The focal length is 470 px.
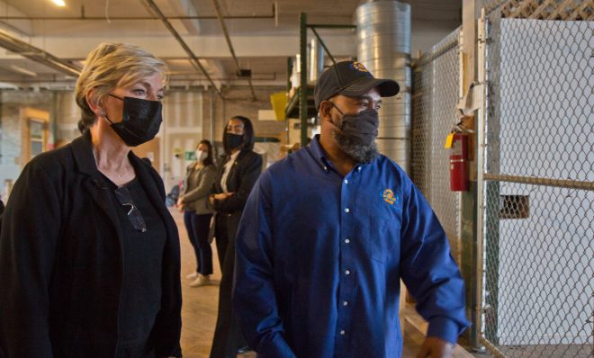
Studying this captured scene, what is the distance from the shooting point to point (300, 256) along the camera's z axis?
1452 millimetres

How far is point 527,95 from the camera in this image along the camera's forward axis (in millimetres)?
3113

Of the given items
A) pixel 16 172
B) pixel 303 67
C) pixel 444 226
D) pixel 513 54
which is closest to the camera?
pixel 513 54

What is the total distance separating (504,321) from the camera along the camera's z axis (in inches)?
122

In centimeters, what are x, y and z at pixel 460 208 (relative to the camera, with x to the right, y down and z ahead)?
(113, 20, 322)

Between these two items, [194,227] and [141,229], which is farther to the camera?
[194,227]

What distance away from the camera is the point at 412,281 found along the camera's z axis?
1.53m

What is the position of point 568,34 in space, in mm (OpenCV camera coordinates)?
(1844, -981, 3160)

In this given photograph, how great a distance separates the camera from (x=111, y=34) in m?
9.54

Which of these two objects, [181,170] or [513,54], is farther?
[181,170]

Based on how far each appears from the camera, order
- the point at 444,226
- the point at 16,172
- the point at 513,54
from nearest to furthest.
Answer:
the point at 513,54 → the point at 444,226 → the point at 16,172

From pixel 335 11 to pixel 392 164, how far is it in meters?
8.02

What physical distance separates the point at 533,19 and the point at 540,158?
3.06ft

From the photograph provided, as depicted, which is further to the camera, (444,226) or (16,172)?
(16,172)

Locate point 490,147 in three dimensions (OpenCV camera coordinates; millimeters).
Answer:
(1232, -203, 2955)

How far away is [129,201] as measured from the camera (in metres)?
1.45

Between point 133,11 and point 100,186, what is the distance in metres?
8.61

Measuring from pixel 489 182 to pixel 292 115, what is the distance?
5.13 m

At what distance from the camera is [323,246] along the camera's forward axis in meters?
1.44

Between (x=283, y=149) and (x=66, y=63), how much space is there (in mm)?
4550

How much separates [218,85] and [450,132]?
12.6m

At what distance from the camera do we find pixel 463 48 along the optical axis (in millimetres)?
3107

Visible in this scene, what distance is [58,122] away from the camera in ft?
50.5
